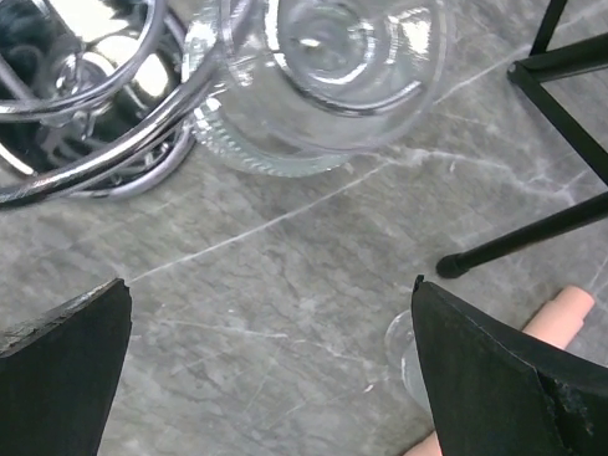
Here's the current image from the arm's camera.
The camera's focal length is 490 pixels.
3D distance between the surface at (x=580, y=88) and the surface at (x=183, y=234): 33.6 centimetres
deeper of the surface at (x=183, y=234) and the surface at (x=580, y=88): The surface at (x=580, y=88)
the surface at (x=185, y=423) range from camera: 35.9 centimetres
the surface at (x=260, y=319) camera range: 36.3 centimetres
